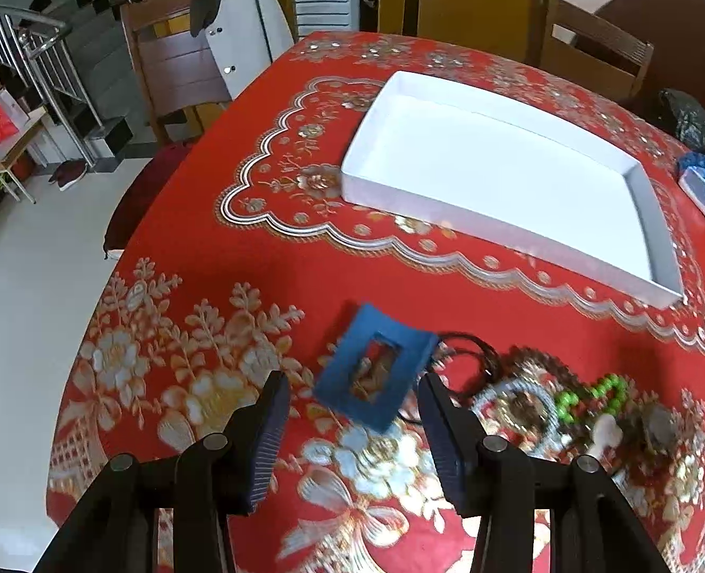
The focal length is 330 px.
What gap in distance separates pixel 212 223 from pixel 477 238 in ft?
0.720

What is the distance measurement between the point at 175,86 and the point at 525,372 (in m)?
1.020

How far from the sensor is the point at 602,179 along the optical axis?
0.299 m

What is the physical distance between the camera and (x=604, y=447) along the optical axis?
16.1 centimetres

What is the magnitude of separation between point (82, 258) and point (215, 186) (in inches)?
58.48

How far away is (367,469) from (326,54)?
54.6cm

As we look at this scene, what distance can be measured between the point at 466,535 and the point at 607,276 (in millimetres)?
231

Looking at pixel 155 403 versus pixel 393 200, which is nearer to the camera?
pixel 155 403

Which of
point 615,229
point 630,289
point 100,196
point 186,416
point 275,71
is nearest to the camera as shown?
point 186,416

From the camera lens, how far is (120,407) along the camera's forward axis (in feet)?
0.598

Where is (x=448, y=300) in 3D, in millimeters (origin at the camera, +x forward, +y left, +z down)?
(223, -67, 9)

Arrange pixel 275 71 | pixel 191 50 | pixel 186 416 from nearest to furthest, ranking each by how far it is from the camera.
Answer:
1. pixel 186 416
2. pixel 275 71
3. pixel 191 50

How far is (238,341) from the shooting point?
0.208 m

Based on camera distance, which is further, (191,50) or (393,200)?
(191,50)

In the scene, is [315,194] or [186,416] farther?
[315,194]

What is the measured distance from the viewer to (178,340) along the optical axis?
0.208 metres

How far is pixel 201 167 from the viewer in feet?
0.967

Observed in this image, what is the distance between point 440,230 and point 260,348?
162 mm

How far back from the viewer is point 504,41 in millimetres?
688

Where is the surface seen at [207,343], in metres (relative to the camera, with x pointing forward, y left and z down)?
(0.208, 0.100, 0.039)

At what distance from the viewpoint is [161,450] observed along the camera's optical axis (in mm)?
171

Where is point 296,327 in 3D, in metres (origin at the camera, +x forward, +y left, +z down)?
(0.214, 0.037, 0.027)

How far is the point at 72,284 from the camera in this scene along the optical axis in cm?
111.4
